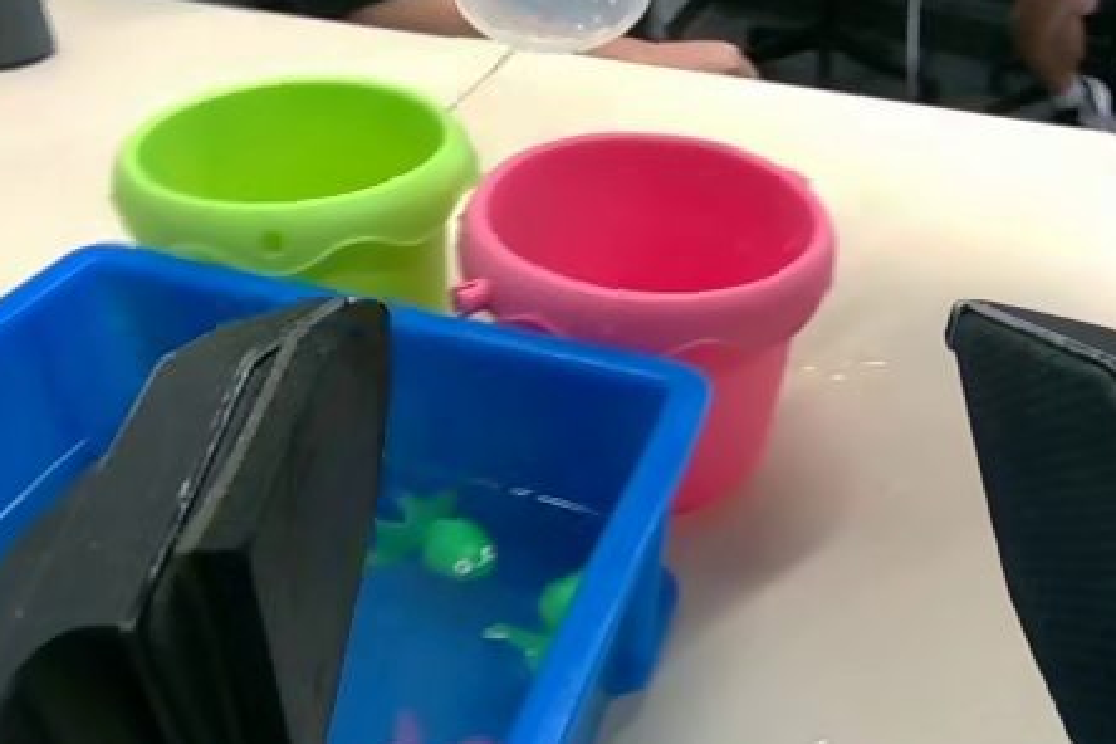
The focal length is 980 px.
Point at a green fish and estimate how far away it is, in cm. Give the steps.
Pixel: (453, 546)
Edges: (430, 569), (445, 493)
Size in the image = √((445 - 430)² + (569 - 493)²) = 77 px
Physical size ≈ 2.5 cm
Depth = focal length · physical size / size in the image = 980 · 2.5 / 77 = 31.8 cm
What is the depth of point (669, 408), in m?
0.25
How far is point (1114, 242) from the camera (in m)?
0.51
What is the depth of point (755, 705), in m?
0.27
